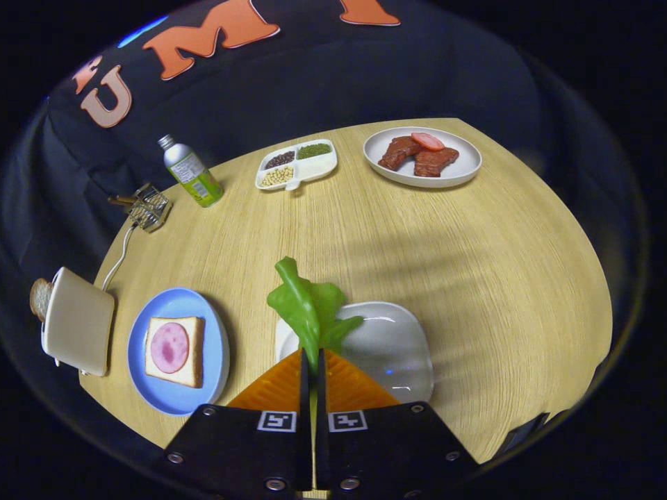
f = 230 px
### what depth is the white tray at (397, 348) at
Tell me briefly.
The camera is 179 mm from the white tray at (397, 348).

### How far is the white tray at (397, 348) away from pixel (311, 319)? Tell me briefly.
approx 89 mm

### closer one? pixel (233, 160) / the ham-topped bread at (175, 351)
Tell me briefly.
The ham-topped bread at (175, 351), I think.

### What's the spatial distance between the ham-topped bread at (175, 351) and pixel (426, 136)? Tell me briefly.
I get 512 mm.

### Q: distance between pixel (449, 364) and pixel (435, 203)? Tell me briefly.
That's roughly 232 mm.

### Tell me the distance from the camera to pixel (439, 192). Tell me briefly.
The camera is 300 mm from pixel (439, 192).

### delta depth pixel (435, 203) vs pixel (449, 364)? Tell me briefly.
Around 124 mm deeper.

### closer one? pixel (426, 136) / pixel (137, 339)
Tell me briefly.
Pixel (137, 339).

